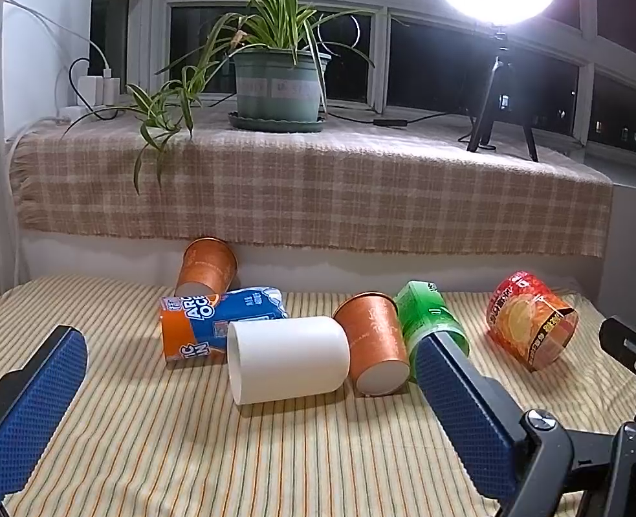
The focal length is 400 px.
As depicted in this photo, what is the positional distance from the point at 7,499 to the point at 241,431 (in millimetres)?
195

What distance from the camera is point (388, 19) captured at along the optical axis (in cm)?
104.4

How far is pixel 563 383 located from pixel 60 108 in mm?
834

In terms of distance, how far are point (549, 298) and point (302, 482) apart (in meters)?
0.319

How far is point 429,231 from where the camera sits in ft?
1.681

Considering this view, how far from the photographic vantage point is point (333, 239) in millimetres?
503

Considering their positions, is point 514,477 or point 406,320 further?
point 406,320

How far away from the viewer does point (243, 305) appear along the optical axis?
36.7cm

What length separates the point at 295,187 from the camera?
18.51 inches

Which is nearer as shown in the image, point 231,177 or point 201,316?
point 201,316

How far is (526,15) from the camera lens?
0.473 m

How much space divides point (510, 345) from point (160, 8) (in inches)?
46.78

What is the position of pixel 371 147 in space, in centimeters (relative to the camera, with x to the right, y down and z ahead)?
(6.8, -13.5, 47.7)

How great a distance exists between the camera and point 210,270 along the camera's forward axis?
0.439 meters

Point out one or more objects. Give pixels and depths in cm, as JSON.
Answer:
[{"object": "white cylindrical cup", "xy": [288, 359], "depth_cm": 30.9}, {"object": "striped yellow cloth", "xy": [246, 490], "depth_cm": 24.8}]

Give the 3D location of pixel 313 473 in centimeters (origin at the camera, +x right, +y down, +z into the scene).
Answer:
(0.3, 16.3, 27.2)

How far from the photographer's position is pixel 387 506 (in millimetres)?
248

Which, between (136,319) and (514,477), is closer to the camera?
(514,477)
